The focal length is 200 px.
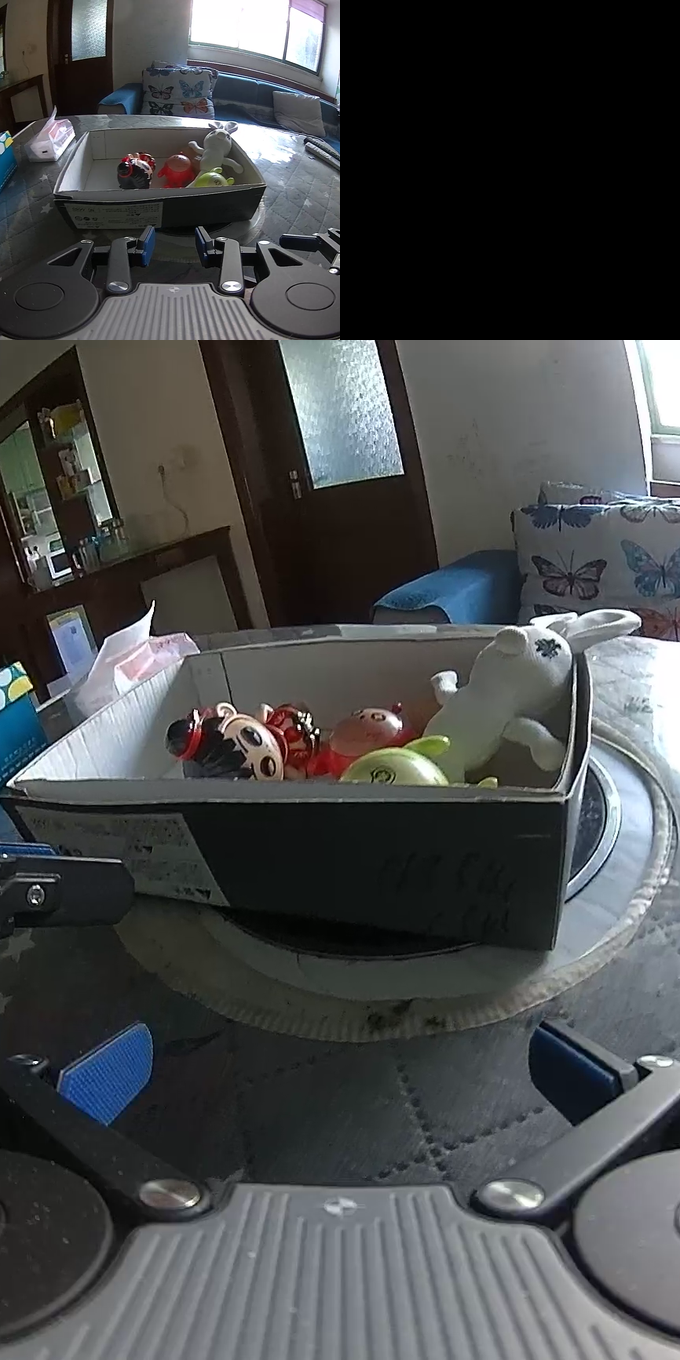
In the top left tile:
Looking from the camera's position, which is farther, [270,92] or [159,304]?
[270,92]

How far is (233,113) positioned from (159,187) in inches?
63.76

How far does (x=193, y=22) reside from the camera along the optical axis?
202.5 cm

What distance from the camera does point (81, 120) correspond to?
59.8cm

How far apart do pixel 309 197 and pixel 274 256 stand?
0.340 m

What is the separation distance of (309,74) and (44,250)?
321.8 centimetres

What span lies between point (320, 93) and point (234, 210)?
2.666 metres

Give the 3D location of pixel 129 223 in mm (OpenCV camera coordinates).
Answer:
(-52, 67, 238)

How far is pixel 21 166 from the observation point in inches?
14.60

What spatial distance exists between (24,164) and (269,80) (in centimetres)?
238.8

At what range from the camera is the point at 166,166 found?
1.035 feet

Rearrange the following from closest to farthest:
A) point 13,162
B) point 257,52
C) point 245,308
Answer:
point 245,308 → point 13,162 → point 257,52

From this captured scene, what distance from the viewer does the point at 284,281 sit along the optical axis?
0.053 metres

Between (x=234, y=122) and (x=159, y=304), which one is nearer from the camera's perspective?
(x=159, y=304)

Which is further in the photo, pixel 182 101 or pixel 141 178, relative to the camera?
pixel 182 101

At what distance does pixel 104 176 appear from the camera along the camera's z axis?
0.344m

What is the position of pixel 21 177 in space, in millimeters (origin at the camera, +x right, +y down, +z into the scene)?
(-327, 9, 336)

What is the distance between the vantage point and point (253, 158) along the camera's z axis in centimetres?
43.0

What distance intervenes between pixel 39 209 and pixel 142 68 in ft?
6.185

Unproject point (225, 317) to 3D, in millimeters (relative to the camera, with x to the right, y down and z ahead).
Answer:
(16, 42, 42)

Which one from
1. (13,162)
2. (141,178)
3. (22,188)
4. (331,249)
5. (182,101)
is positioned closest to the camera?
(331,249)

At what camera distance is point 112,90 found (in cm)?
193.9

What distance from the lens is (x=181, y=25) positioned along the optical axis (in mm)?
1538
